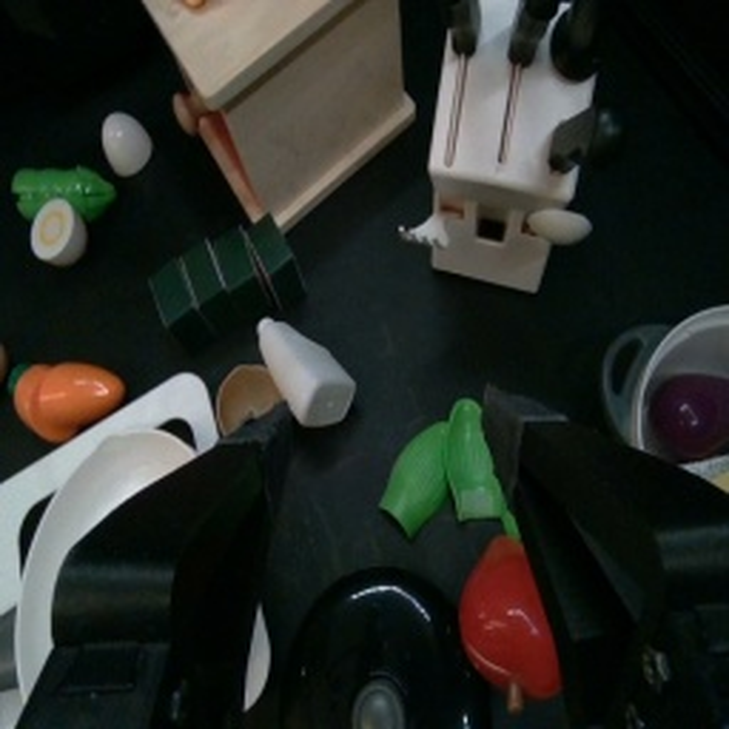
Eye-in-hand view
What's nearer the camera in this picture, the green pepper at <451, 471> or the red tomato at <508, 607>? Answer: the red tomato
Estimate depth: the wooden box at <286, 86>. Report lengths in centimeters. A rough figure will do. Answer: 29 cm
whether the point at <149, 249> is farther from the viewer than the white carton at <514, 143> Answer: yep
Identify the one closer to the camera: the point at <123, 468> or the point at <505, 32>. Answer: the point at <505, 32>
